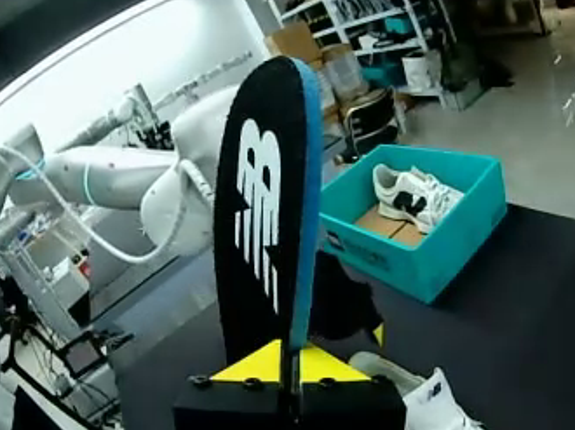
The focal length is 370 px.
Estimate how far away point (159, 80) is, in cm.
424.1
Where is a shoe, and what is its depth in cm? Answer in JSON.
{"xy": [410, 195], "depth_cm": 79.8}
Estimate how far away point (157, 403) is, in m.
0.709
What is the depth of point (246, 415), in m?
0.072
